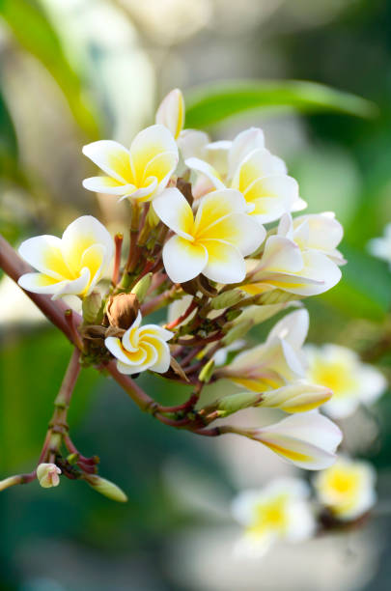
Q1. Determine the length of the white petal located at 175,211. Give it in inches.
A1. End to end, the white petal located at 175,211 spans about 1.2 in.

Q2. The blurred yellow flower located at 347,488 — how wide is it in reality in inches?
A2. The estimated width of the blurred yellow flower located at 347,488 is 2.4 in.

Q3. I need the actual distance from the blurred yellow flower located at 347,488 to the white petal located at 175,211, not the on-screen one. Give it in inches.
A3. The blurred yellow flower located at 347,488 and the white petal located at 175,211 sit about 25.6 in from each other.

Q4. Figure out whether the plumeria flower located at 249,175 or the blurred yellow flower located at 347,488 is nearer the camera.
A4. Of the plumeria flower located at 249,175 and the blurred yellow flower located at 347,488, the one nearer the lens is the plumeria flower.

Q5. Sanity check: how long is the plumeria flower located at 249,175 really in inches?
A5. Based on the photo, the length of the plumeria flower located at 249,175 is estimated at 2.5 in.

